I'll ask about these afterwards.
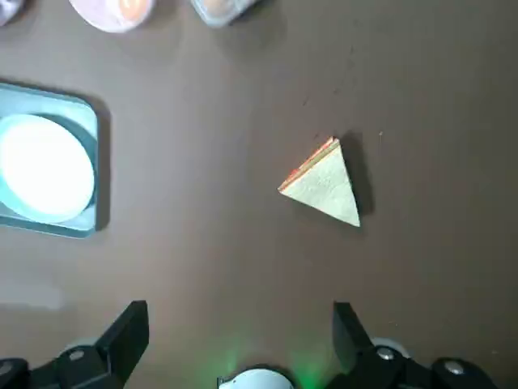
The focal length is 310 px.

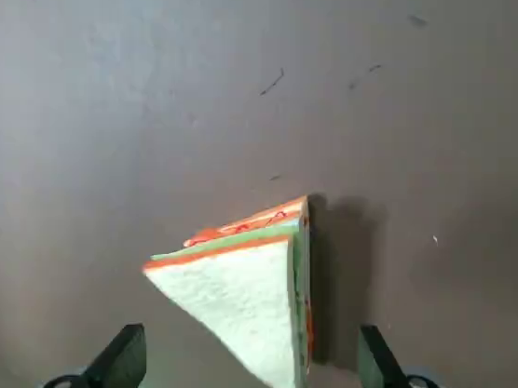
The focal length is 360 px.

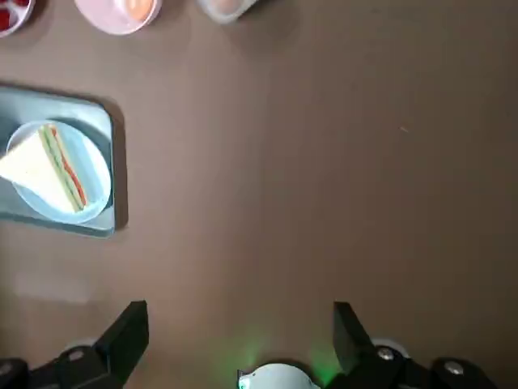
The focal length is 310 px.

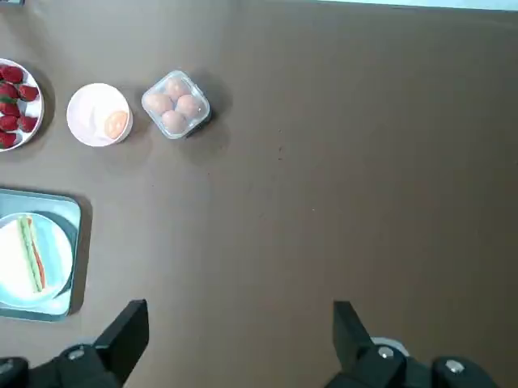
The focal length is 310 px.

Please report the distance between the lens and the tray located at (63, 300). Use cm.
around 61.5 cm
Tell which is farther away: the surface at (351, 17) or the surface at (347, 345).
the surface at (351, 17)
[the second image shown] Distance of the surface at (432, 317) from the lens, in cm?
around 22.2 cm
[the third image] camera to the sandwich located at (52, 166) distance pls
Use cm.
around 49.5 cm
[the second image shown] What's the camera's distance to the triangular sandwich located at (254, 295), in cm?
around 22.0 cm
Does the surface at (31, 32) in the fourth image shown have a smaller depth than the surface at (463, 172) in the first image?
nope
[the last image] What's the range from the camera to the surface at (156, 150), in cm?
around 62.1 cm
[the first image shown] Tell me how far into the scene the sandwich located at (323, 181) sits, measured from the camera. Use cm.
around 48.8 cm
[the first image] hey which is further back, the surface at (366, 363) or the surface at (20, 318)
the surface at (20, 318)
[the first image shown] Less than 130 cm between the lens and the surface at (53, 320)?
yep
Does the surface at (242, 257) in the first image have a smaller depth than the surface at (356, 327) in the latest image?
nope
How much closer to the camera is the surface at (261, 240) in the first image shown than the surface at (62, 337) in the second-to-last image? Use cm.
14.7 cm
